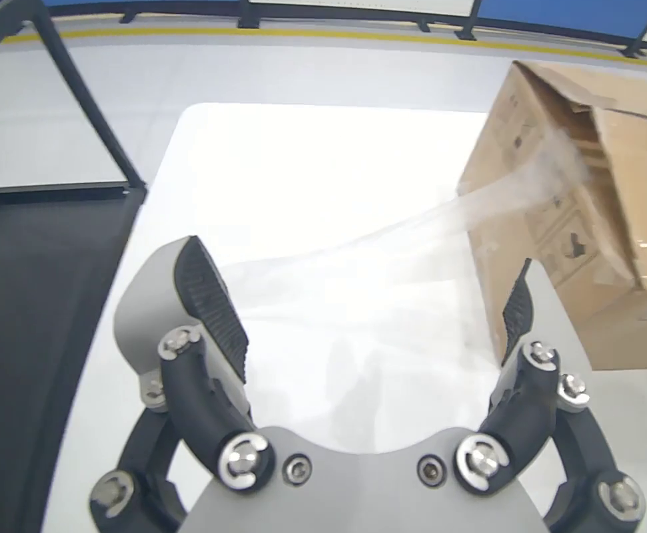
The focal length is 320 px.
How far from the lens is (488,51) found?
189.0 cm

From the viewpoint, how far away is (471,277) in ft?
1.057

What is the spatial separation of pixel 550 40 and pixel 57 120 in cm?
307.4

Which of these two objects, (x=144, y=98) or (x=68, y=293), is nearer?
(x=68, y=293)

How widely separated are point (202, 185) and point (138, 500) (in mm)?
367

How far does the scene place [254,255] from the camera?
13.35 inches

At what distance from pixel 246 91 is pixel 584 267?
173.5 cm

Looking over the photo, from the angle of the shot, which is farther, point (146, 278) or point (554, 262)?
point (554, 262)

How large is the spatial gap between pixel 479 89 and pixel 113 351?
2021 millimetres

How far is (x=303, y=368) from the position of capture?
0.923 feet

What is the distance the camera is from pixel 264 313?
0.307 meters

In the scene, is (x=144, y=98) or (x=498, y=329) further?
(x=144, y=98)

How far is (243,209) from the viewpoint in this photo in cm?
37.2

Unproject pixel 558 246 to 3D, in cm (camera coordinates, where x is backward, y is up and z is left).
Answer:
(-19.4, 1.3, -15.7)

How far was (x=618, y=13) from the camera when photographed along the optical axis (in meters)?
1.784

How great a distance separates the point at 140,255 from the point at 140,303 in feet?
0.949

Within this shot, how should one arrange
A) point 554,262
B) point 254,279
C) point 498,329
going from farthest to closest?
point 254,279 → point 498,329 → point 554,262

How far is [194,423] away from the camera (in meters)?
0.070

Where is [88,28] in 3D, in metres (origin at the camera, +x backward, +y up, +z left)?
(-1.912, 1.437, 1.436)

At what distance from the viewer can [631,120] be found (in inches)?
6.82

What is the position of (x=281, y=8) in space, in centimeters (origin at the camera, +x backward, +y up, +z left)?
(-191.9, 163.4, 28.1)

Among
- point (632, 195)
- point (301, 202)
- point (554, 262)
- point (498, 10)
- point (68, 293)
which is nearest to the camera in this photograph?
point (632, 195)

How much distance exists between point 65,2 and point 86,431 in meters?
2.723
